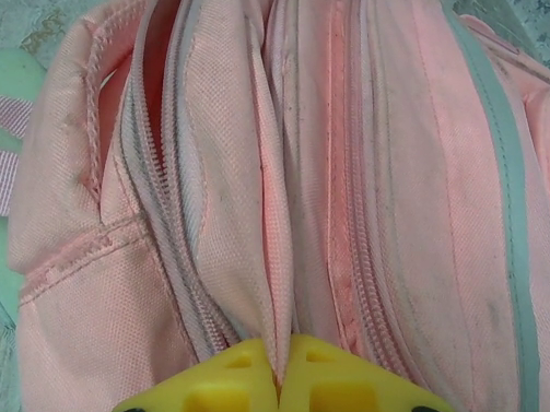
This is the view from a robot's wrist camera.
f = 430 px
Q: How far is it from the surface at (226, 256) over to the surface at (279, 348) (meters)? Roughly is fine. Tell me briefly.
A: About 0.02 metres apart.
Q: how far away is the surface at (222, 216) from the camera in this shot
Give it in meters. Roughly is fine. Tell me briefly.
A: About 0.10 metres from the camera.
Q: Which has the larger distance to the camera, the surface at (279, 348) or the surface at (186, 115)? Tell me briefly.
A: the surface at (186, 115)
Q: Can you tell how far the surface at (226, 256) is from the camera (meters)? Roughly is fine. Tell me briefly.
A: It's about 0.09 metres away.
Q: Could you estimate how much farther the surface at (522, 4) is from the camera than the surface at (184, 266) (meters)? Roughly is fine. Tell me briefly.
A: By about 0.39 metres.
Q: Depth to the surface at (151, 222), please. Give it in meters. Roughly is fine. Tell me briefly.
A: Estimated at 0.10 metres.
